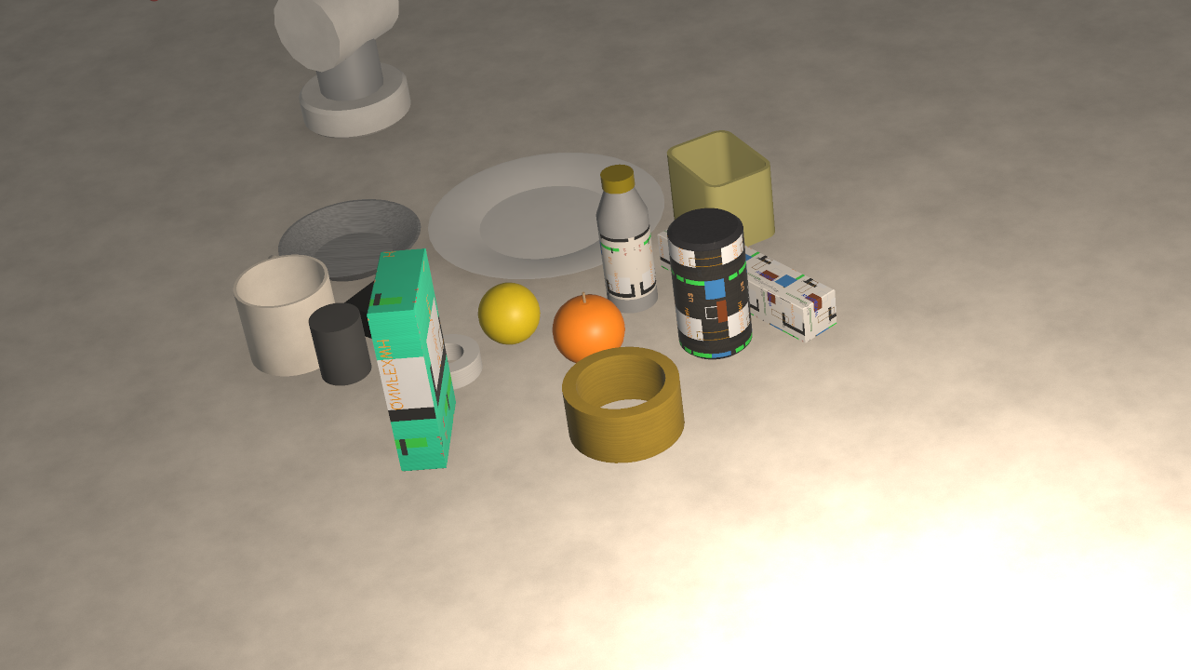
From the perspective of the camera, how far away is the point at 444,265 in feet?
6.309

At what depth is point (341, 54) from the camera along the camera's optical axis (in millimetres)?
2094

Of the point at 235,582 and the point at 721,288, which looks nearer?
the point at 235,582

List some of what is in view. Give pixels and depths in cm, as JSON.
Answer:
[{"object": "mug", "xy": [285, 325], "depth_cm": 176.7}]

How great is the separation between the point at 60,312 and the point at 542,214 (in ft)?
1.590

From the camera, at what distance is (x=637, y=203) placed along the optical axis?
1767mm

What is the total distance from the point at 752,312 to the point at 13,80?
1070 mm

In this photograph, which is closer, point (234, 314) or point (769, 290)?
point (769, 290)

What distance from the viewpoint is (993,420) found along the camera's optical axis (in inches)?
64.12

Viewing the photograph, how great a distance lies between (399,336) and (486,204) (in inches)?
17.22

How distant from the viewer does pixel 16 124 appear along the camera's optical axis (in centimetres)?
228.1

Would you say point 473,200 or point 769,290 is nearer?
point 769,290

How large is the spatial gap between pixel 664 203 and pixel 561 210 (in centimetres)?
10.4

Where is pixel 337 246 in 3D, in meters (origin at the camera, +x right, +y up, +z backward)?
(-0.258, 0.089, -1.968)

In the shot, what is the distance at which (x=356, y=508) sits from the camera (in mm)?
1631

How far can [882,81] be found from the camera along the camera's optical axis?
6.968 ft

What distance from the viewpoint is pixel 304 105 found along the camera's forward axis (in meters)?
2.164

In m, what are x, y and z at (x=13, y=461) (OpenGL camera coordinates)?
(-0.515, -0.112, -1.742)
